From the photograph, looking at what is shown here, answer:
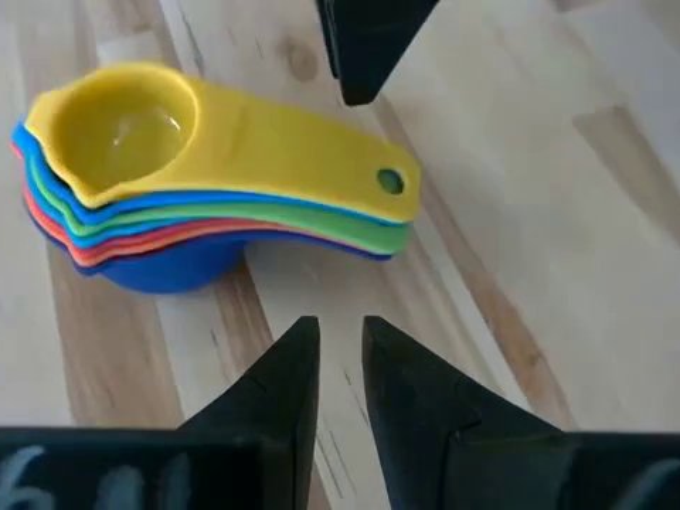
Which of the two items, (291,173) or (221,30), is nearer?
(291,173)

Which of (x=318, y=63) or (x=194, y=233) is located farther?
(x=318, y=63)

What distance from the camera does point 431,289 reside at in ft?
0.679

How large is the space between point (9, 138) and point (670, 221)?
334mm

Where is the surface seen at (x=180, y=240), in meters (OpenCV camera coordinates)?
(-0.053, -0.005, 0.149)

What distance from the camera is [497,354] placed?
0.196 meters

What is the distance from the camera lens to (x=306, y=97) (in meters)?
0.249

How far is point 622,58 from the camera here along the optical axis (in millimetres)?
267

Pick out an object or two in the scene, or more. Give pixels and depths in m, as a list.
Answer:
- measuring cups (131,142): 0.158 m

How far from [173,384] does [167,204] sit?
0.083 m

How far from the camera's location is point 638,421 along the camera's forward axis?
189mm

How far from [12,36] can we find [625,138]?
13.83 inches

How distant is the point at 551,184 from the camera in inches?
9.13

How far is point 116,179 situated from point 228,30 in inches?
6.24

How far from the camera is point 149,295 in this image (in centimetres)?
19.9

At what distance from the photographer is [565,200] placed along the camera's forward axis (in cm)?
22.8

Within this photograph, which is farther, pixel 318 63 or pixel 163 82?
pixel 318 63

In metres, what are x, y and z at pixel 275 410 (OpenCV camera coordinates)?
(-0.009, 0.021, 0.062)
